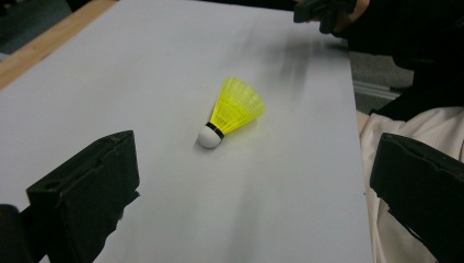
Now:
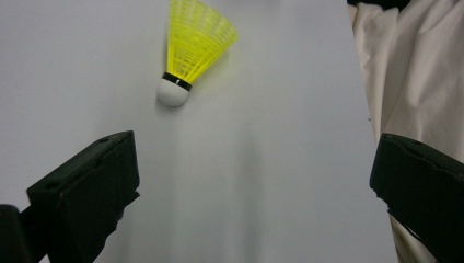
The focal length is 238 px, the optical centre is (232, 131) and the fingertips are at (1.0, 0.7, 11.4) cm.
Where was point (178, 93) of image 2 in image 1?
[213, 137]
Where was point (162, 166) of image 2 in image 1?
[184, 188]
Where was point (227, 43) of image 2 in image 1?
[256, 111]
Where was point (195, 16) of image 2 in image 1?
[237, 90]
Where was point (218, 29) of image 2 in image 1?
[251, 100]
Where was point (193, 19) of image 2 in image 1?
[236, 91]
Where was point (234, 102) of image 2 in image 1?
[253, 156]
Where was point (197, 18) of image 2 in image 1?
[239, 91]
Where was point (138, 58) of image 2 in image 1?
[192, 113]
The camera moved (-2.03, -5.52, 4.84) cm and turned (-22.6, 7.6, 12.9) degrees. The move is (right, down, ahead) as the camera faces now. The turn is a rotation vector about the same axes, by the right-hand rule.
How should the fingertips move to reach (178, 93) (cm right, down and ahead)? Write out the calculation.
Match in image 1: (213, 137)
Lens distortion: small
Without the rotation = (213, 137) rotated by (22.6, -7.6, -12.9) degrees = (169, 47)
Disparity in y = 47 - 93 = -46 px
Pixels from centre = 47 - 131 = -84 px
Depth = (focal length * move down - pixels from centre * move ahead) / disparity = (238 * (-5.52) - (-84) * 4.84) / (-46) = (-1313.76 - (-406.56)) / (-46) = -907.2 / (-46) = 19.7 cm
Right of the camera = (x - centre x) * depth / focal length = (178 - 232) * 19.7 / 238 = -4.5 cm
Down from the camera = (y - centre y) * depth / focal length = (93 - 131) * 19.7 / 238 = -3.1 cm
Offset = (right, down, depth) - fingertips = (-4.5, -3.1, 19.7) - (1.0, 0.7, 11.4) = (-5.5, -3.8, 8.3) cm
Is that point where the fingertips would close? no
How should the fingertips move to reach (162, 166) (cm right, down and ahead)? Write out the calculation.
Match in image 1: (184, 188)
Lens distortion: small
Without the rotation = (184, 188) rotated by (22.6, -7.6, -12.9) degrees = (155, 107)
Disparity in y = 107 - 166 = -59 px
Pixels from centre = 107 - 131 = -24 px
Depth = (focal length * move down - pixels from centre * move ahead) / disparity = (238 * (-5.52) - (-24) * 4.84) / (-59) = (-1313.76 - (-116.16)) / (-59) = -1197.6 / (-59) = 20.3 cm
Right of the camera = (x - centre x) * depth / focal length = (162 - 232) * 20.3 / 238 = -6.0 cm
Down from the camera = (y - centre y) * depth / focal length = (166 - 131) * 20.3 / 238 = 3.0 cm
Offset = (right, down, depth) - fingertips = (-6.0, 3.0, 20.3) - (1.0, 0.7, 11.4) = (-7.0, 2.3, 8.9) cm
Is that point where the fingertips would close? no
